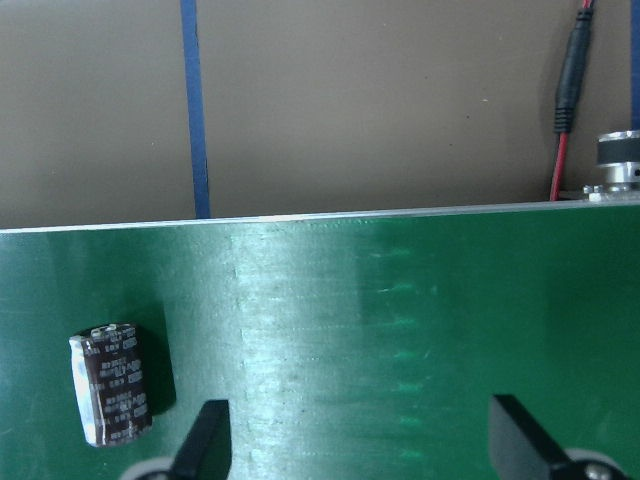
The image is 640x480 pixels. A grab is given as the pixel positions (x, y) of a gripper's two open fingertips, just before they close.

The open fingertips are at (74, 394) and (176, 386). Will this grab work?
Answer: Yes

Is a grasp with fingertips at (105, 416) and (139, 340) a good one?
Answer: No

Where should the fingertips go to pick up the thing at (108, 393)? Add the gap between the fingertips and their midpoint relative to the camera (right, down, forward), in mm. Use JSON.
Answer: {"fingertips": [[104, 311], [131, 445]], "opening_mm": 70, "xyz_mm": [-106, 72, 234]}

